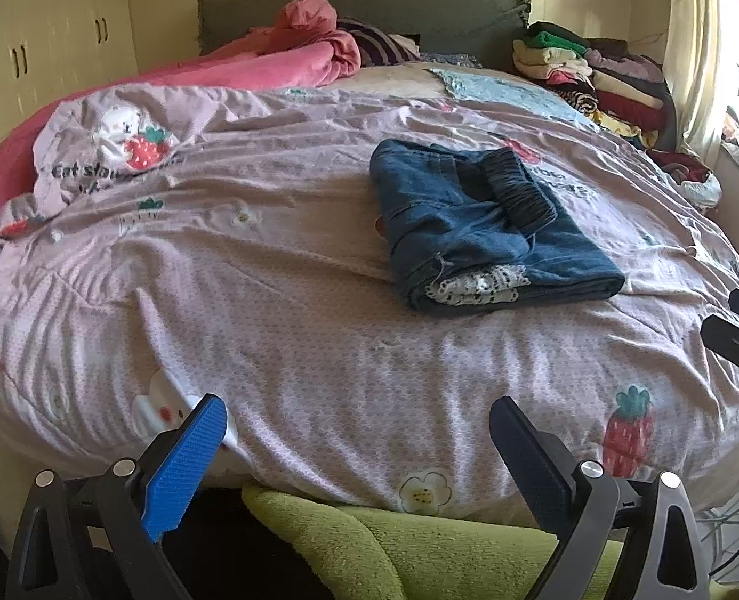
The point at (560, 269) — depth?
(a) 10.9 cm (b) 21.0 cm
(b)
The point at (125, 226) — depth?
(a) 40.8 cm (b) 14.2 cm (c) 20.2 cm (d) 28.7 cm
(d)
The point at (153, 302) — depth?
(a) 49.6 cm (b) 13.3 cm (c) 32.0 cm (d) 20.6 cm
(d)
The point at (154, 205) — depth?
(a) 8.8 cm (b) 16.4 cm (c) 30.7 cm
(c)
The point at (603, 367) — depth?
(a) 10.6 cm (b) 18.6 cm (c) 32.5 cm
(b)
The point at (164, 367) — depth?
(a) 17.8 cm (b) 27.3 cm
(a)
